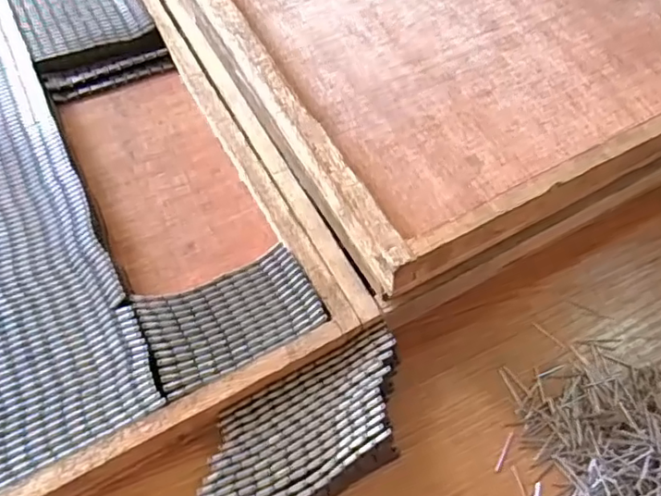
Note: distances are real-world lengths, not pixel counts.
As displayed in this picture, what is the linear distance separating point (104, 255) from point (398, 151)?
16.5cm

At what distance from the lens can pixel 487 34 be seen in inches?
13.61

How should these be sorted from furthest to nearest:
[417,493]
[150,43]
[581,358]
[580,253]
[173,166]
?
[150,43] → [173,166] → [580,253] → [581,358] → [417,493]

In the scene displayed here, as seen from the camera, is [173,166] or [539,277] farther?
[173,166]

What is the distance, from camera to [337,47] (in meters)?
0.343

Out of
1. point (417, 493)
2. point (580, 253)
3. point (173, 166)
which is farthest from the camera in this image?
point (173, 166)

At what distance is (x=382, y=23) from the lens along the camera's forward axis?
1.158 feet

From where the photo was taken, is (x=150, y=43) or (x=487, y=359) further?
(x=150, y=43)

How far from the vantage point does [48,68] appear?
0.409 meters

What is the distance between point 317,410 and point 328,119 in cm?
14.9

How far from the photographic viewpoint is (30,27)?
42.2cm

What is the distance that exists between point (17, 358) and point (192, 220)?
113 millimetres

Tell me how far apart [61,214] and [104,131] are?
8.0cm

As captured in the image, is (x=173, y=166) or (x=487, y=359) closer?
(x=487, y=359)

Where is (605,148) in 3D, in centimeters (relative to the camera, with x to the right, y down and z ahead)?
(13.3, -4.8, 26.6)

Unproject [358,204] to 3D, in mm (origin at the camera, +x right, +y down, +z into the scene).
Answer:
(13, -19, 257)

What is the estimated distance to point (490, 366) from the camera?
0.305m

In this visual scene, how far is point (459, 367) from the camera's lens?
1.005 feet

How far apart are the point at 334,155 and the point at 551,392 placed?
6.49 inches

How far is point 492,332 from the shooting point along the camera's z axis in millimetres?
315

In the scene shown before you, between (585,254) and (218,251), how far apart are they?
0.217 metres

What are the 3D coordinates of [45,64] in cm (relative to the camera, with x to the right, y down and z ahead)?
(-18.9, -12.5, 40.8)

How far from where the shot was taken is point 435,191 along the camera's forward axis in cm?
28.4
